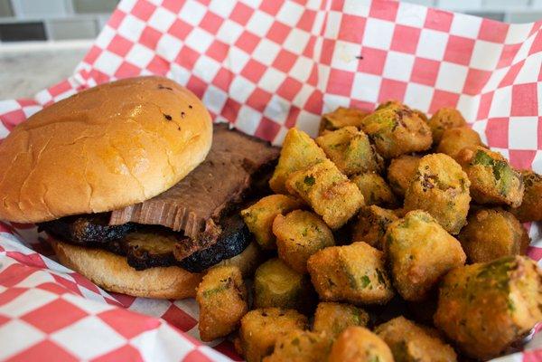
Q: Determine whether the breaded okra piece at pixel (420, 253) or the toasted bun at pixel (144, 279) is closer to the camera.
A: breaded okra piece
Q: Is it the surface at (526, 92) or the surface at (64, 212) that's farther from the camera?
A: surface at (526, 92)
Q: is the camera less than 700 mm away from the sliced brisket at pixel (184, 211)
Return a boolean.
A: true
